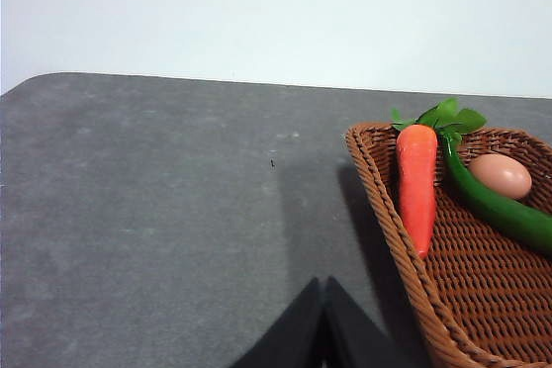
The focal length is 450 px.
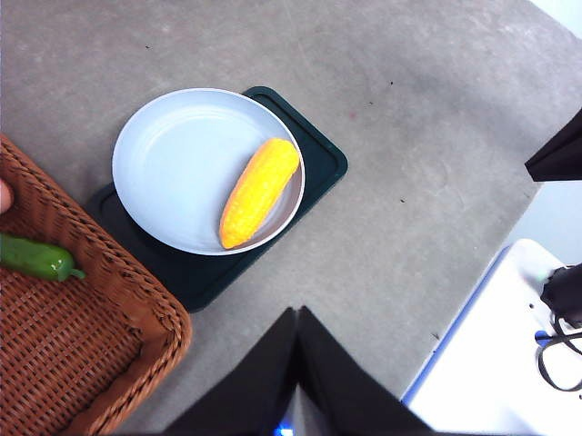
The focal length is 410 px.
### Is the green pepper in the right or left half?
Left.

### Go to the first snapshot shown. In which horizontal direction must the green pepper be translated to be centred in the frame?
Left.

